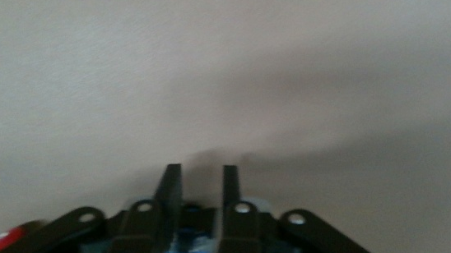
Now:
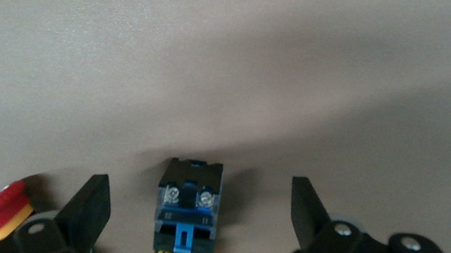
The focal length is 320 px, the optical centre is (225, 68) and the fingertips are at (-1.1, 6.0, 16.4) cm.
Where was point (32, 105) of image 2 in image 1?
[35, 151]
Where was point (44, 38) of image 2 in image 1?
[51, 87]
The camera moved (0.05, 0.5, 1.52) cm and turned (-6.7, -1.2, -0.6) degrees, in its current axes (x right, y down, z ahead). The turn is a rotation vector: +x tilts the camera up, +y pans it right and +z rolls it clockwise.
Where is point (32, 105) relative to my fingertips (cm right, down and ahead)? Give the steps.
Match in image 1: (35, 151)
Lens distortion: small
Corrected for the turn = (35, 151) rotated by (6.7, 1.2, 0.6) degrees = (47, 109)
Disparity in x = 47 - 32 = 15 px
Pixels from centre = 47 - 225 = -178 px
Depth = (focal length × move right - pixels from centre × move ahead) / disparity = (320 × 0.05 - (-178) × 1.52) / 15 = (16 - (-270.56)) / 15 = 286.56 / 15 = 19.1 cm
Right of the camera = (x - centre x) × depth / focal length = (32 - 225) × 19.1 / 320 = -11.5 cm
Down from the camera = (y - centre y) × depth / focal length = (105 - 68) × 19.1 / 320 = 2.2 cm
From the fingertips = (right, down, depth) - fingertips = (-11.5, 2.2, 19.1) - (-1.1, 6.0, 16.4) = (-10.4, -3.8, 2.7) cm
Between the fingers? no
